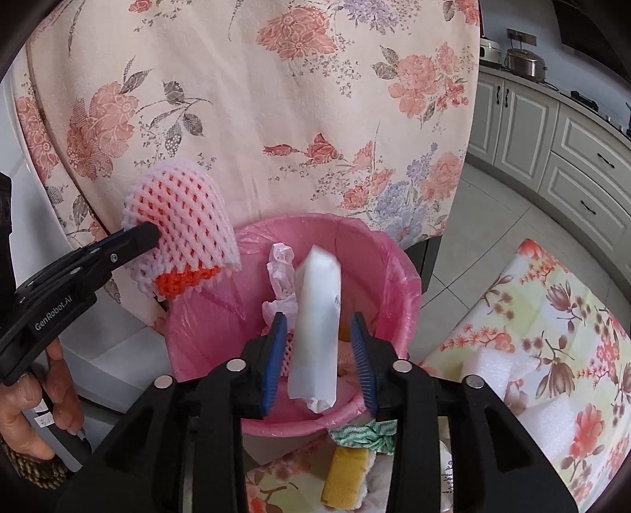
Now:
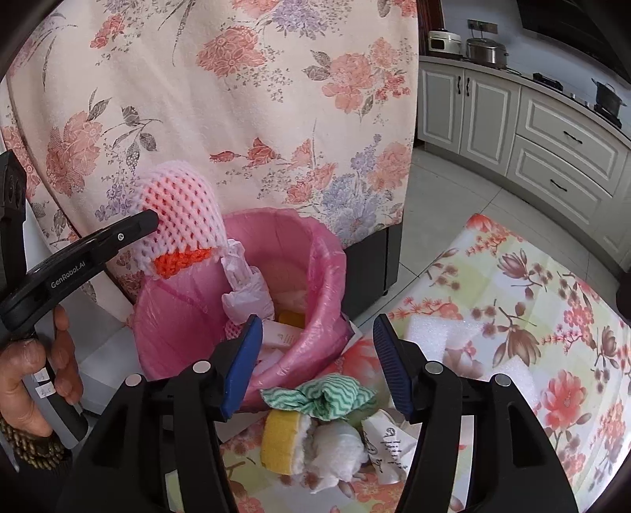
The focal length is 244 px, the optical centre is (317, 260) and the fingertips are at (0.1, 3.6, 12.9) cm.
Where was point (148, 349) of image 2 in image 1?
[184, 364]
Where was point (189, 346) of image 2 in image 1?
[224, 355]
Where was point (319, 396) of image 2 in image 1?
[393, 434]
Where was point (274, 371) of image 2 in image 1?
[349, 409]
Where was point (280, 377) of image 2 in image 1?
[354, 415]
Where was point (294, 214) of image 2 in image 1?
[362, 226]
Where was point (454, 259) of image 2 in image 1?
[509, 287]
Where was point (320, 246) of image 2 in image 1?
[395, 268]
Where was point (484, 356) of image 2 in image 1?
[530, 388]
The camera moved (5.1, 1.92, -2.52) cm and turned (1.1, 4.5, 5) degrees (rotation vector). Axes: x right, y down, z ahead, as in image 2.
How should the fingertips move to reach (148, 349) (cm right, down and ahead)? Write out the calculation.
Same point in image 1: (184, 364)
Lens distortion: significant, but it mostly cancels in the depth
With the camera's turn undone = (184, 364) rotated by (-1.1, -4.5, -5) degrees = (167, 387)
Shift in y = 387 - 349 = 38 px
Pixels from centre = 387 - 260 = 127 px
Depth = (focal length * move down - pixels from centre * move ahead) / shift = (244 * 1.92 - 127 * (-2.52)) / 38 = (468.48 - (-320.04)) / 38 = 788.52 / 38 = 20.8 cm
Right of the camera: about -18.5 cm
Down from the camera: about 9.6 cm
Offset = (right, down, depth) - fingertips = (-18.5, 9.6, 20.8) - (0.1, 3.6, 12.9) = (-18.6, 6.0, 7.9) cm
Between the fingers? no
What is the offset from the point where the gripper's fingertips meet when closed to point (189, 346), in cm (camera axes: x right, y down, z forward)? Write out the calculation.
Same point in image 1: (224, 355)
Lens distortion: too large to triangulate
Depth by eye: about 29.8 cm
Right of the camera: about -18.3 cm
Down from the camera: about 12.2 cm
Offset = (right, down, depth) - fingertips = (-18.3, 12.2, 29.8) - (0.1, 3.6, 12.9) = (-18.4, 8.6, 16.9) cm
Between the fingers? no
